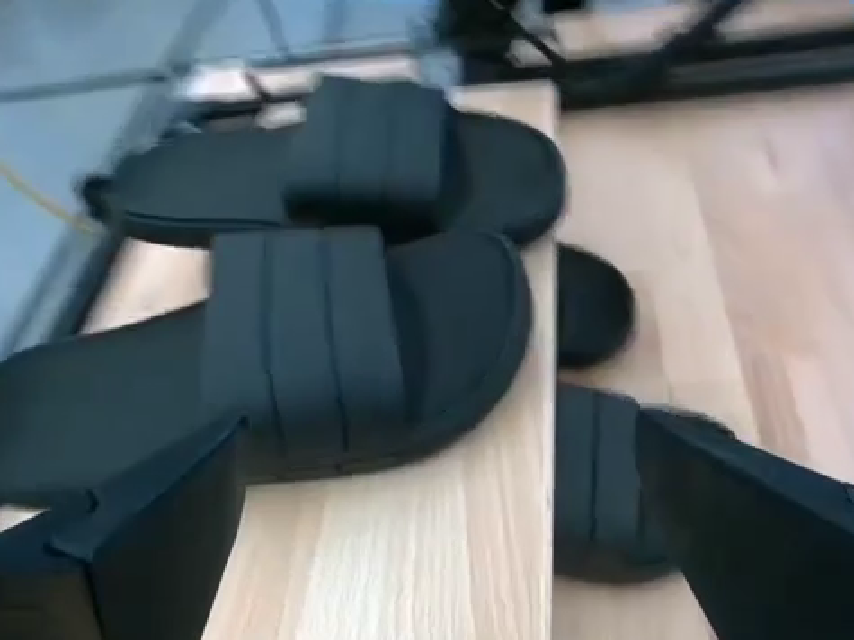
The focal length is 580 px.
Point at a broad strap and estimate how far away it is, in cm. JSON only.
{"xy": [299, 344], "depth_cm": 22.0}
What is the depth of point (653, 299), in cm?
42.7
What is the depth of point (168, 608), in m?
0.076
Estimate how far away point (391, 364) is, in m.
0.219
